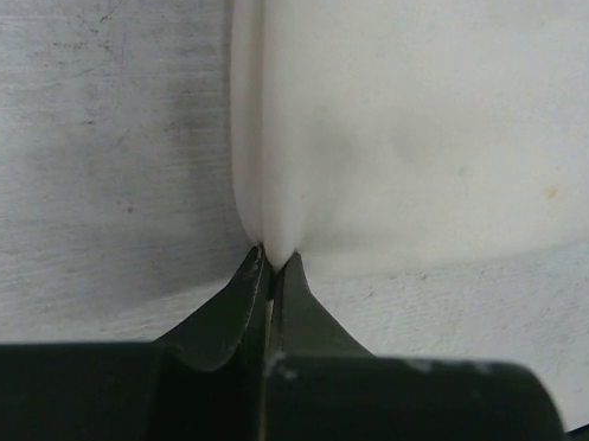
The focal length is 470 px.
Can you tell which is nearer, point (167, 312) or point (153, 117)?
point (153, 117)

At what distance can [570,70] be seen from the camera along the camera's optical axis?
0.530ft

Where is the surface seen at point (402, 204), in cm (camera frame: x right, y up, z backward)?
(3.7, 0.6, -16.2)

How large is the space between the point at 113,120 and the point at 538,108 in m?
0.14

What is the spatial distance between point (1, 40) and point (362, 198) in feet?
0.35

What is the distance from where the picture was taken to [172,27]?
10.6 cm

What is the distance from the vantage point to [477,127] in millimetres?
159

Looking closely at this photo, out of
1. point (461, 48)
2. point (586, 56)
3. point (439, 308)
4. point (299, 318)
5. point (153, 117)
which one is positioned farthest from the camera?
point (439, 308)

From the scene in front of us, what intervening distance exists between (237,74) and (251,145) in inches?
0.80

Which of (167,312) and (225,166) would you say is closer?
(225,166)

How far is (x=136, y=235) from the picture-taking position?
0.430ft

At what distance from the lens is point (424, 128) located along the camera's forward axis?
0.15 m

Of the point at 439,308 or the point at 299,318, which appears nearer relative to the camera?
the point at 299,318

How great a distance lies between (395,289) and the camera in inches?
7.38

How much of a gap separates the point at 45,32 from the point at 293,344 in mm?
83

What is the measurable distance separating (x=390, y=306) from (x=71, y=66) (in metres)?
0.14

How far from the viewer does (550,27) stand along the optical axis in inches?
5.81

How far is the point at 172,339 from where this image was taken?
7.9 centimetres

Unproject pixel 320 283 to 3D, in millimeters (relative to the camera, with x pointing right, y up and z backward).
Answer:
(9, -23, -169)

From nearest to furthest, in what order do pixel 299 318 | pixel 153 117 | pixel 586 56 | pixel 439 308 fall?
pixel 299 318 → pixel 153 117 → pixel 586 56 → pixel 439 308

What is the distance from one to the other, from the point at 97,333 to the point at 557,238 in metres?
0.19

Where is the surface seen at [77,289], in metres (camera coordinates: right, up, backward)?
(-0.062, -0.020, -0.133)

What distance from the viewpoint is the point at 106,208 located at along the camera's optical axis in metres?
0.12
